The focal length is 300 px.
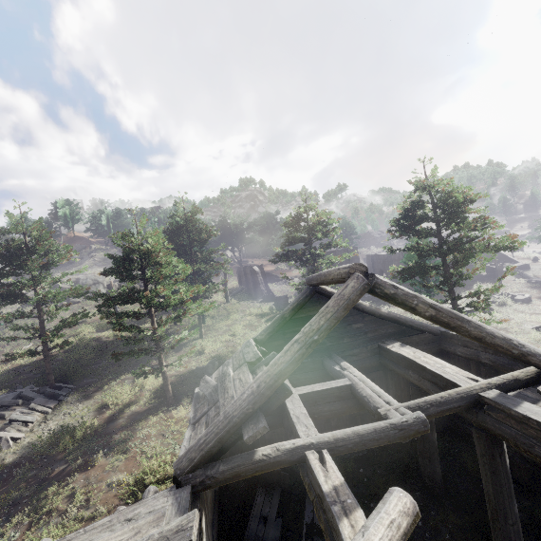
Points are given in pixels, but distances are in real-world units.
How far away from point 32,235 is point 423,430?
845 inches

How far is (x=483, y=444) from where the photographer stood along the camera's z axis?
6825mm

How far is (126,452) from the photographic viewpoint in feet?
40.2

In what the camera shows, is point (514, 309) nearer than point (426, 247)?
No

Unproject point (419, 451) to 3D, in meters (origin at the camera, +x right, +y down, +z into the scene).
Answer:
(4.53, 5.50, 9.47)

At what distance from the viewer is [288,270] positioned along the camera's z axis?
197ft

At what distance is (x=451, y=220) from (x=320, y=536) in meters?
14.5

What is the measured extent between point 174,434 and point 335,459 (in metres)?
6.91

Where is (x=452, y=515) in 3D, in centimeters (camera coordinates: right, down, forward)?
(512, 694, 886)

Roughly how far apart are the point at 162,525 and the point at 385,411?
4.61m

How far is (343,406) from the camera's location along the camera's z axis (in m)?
8.21

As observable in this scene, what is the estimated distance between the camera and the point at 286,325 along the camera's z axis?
35.5 feet

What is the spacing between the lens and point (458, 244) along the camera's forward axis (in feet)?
50.8

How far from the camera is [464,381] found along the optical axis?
7.37 metres

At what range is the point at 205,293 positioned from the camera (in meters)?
27.2

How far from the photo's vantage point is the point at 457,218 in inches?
623

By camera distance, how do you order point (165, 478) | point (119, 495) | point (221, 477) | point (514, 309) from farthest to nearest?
point (514, 309) > point (165, 478) > point (119, 495) > point (221, 477)

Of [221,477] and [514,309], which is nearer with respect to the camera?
[221,477]

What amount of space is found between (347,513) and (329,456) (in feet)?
3.95

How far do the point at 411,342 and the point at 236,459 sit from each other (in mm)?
8100

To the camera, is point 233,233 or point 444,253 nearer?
point 444,253

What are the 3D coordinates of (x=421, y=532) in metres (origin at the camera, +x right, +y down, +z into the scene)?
(4.18, 7.28, 8.66)

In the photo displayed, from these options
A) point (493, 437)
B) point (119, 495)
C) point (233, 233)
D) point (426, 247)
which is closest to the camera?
point (493, 437)
